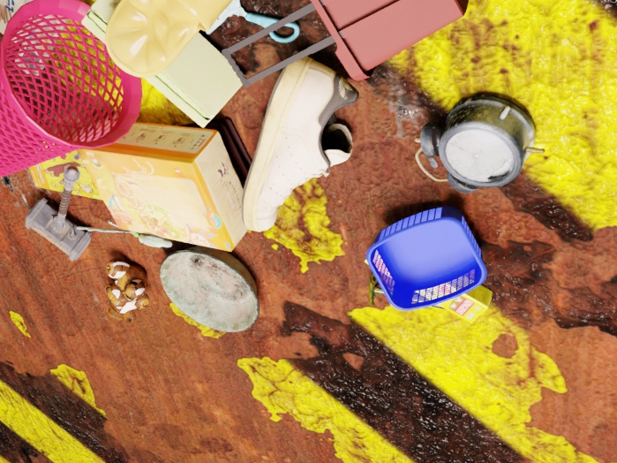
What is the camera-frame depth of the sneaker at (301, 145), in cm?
91.8
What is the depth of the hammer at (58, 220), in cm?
112.1
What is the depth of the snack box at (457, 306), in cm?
97.5
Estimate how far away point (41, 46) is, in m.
1.032
